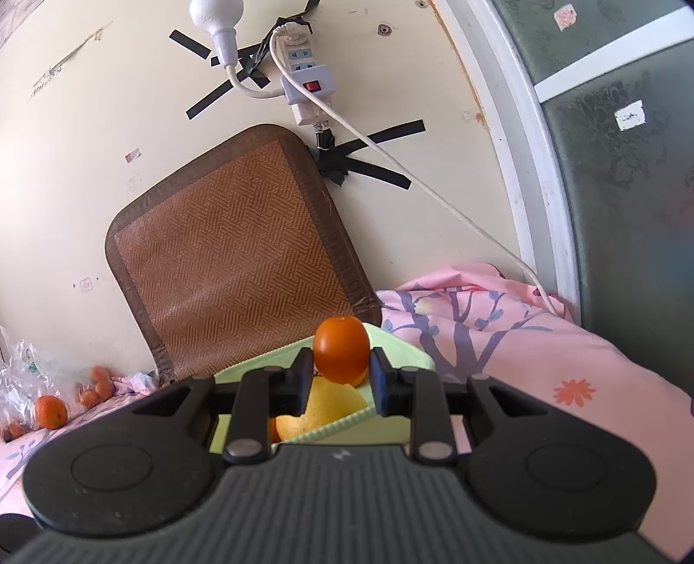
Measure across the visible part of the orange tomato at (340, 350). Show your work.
Actual size ~ 3.1 cm
Opposite edges: (337, 383), (344, 317)
Apparent size = sqrt((344 - 337)**2 + (383 - 317)**2) = 66 px
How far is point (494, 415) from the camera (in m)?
0.065
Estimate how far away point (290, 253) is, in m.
0.446
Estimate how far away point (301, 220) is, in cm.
43.9
